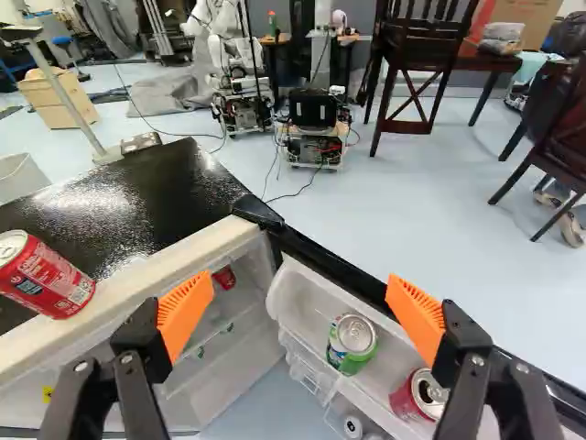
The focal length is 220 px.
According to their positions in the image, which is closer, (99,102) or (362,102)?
(362,102)

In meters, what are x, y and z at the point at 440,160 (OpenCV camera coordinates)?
(1.208, -0.596, 1.893)

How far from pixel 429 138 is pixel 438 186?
77.6cm

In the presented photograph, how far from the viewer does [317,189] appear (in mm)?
1710

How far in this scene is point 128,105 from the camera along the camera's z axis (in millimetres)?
3043

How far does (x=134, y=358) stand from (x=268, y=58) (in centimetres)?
273.6

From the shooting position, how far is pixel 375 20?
1.81 m

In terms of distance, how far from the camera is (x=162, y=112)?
2776 mm

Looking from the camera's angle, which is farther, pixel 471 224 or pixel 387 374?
pixel 471 224

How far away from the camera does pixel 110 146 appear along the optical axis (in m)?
2.27

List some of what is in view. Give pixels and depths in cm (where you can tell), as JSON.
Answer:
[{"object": "green can", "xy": [350, 342], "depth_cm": 28.5}, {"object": "red can", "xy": [46, 276]}]

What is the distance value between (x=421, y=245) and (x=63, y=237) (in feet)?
4.84

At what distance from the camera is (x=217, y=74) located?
2.07 meters

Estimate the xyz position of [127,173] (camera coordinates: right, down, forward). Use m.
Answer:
(-0.367, -0.118, 0.457)

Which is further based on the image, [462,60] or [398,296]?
[462,60]

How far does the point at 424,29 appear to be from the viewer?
1288mm

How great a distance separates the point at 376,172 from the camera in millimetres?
1812

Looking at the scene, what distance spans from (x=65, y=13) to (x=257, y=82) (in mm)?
6975
